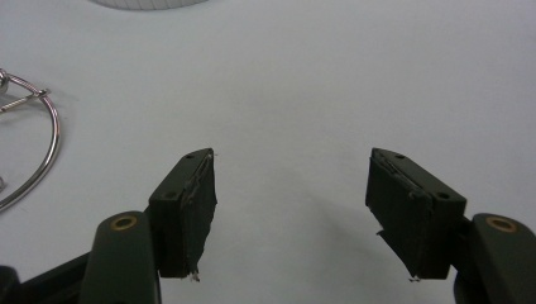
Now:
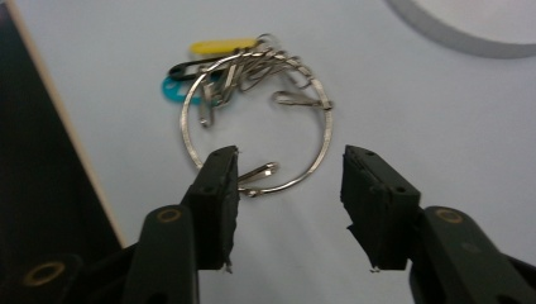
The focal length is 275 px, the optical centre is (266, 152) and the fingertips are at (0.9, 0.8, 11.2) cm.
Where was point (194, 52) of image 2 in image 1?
out of view
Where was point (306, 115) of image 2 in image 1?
[38, 117]
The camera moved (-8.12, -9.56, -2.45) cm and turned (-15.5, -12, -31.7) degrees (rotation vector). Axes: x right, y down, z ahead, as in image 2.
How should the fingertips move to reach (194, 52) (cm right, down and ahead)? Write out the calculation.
In image 1: out of view, so can't triangulate
Depth by eye ≈ 19.0 cm
Right of the camera = (x − centre x) × depth ÷ focal length = (194 − 266) × 19.0 ÷ 275 = -5.0 cm
Down from the camera = (y − centre y) × depth ÷ focal length = (52 − 152) × 19.0 ÷ 275 = -6.9 cm
Offset = (right, down, depth) − fingertips = (-5.0, -6.9, 19.0) − (0.9, 0.8, 11.2) = (-5.9, -7.7, 7.8) cm
Between the fingers? no
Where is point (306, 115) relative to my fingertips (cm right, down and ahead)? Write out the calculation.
In image 1: (38, 117)
Lens distortion: small
Without the rotation = (38, 117) rotated by (15.5, 12, 31.7) degrees = (168, -53)
Parallax in y = -53 − 115 = -168 px
Pixels from centre = -53 − 152 = -205 px
Depth = (focal length × move down − pixels from centre × move ahead) ÷ parallax = (275 × (-9.56) − (-205) × (-2.45)) ÷ (-168) = (-2629 − 502.25) ÷ (-168) = -3131.25 ÷ (-168) = 18.6 cm
Right of the camera = (x − centre x) × depth ÷ focal length = (306 − 266) × 18.6 ÷ 275 = 2.7 cm
Down from the camera = (y − centre y) × depth ÷ focal length = (115 − 152) × 18.6 ÷ 275 = -2.5 cm
Offset = (right, down, depth) − fingertips = (2.7, -2.5, 18.6) − (0.9, 0.8, 11.2) = (1.8, -3.3, 7.4) cm
Between the fingers? no
